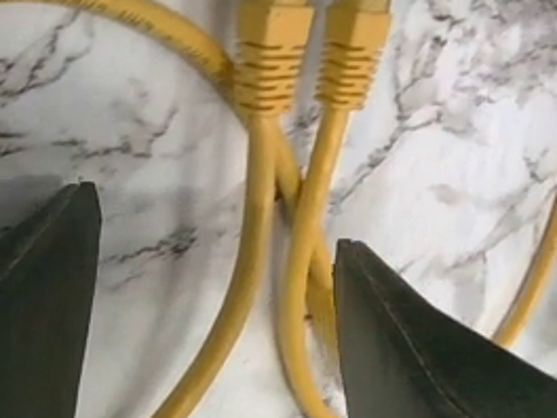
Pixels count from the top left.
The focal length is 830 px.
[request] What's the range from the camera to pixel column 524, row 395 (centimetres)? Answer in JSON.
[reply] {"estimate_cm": 7.6}
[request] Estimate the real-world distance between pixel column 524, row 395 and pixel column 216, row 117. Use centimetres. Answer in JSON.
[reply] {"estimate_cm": 11.0}
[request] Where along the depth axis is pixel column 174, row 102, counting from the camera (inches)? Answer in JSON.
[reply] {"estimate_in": 6.4}
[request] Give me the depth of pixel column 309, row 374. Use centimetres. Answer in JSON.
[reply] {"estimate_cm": 22.7}
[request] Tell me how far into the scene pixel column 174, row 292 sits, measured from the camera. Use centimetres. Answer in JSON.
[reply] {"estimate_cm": 18.3}
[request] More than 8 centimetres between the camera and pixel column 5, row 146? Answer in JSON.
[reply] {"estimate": true}
